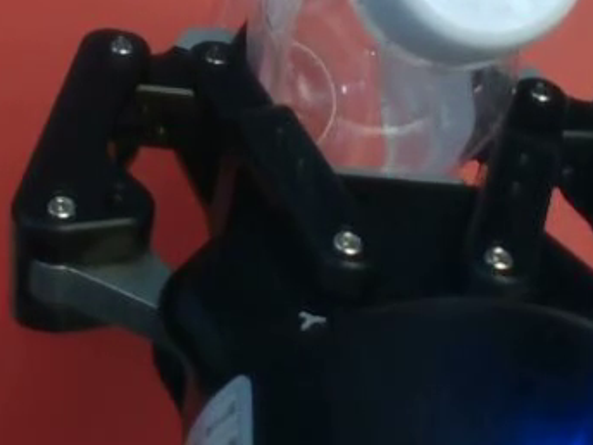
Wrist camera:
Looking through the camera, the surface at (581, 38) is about 15.6 inches away.
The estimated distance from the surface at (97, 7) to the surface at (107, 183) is 8.7 inches.
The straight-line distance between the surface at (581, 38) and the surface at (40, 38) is 7.8 inches.
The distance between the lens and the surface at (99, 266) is 6.5 inches.
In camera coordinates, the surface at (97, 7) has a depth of 14.7 inches.
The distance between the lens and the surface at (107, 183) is 6.6 inches.
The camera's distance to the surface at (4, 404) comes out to 14.8 inches.
